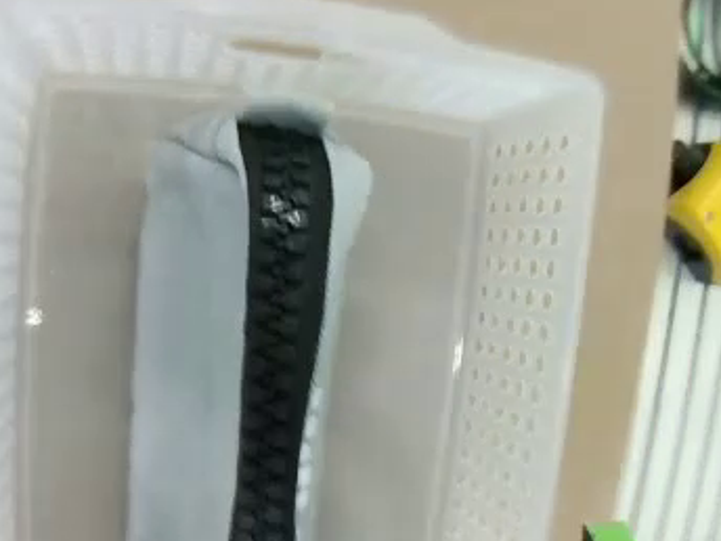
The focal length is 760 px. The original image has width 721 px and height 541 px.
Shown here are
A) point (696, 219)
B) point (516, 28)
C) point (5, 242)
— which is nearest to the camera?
point (5, 242)

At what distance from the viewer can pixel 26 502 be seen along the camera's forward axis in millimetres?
279

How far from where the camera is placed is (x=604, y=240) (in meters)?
0.384

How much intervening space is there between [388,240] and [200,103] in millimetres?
100

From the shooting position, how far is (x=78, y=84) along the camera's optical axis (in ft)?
0.924

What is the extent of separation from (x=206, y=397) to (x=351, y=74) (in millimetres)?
135

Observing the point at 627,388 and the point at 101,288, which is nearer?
the point at 101,288

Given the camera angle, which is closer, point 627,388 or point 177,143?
point 177,143

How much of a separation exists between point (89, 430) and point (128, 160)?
0.359 ft

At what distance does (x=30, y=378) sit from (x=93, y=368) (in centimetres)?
2.6

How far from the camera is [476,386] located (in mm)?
331

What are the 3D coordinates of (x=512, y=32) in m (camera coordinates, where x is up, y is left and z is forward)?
(0.121, -0.076, 0.366)

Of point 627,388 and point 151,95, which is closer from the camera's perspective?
point 151,95

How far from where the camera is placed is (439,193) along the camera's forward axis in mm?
339

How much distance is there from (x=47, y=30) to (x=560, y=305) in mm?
215

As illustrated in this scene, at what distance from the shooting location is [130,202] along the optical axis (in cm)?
29.1

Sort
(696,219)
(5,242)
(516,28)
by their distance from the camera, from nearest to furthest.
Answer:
(5,242) < (516,28) < (696,219)

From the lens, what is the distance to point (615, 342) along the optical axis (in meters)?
0.384

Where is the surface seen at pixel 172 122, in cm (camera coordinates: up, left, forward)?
(6.0, 7.4, 29.5)

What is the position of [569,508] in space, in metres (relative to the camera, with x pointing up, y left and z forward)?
(-0.123, -0.111, 0.377)

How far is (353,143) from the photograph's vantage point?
1.056 feet

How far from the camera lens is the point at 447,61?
270 millimetres

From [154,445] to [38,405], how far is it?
5.0 cm
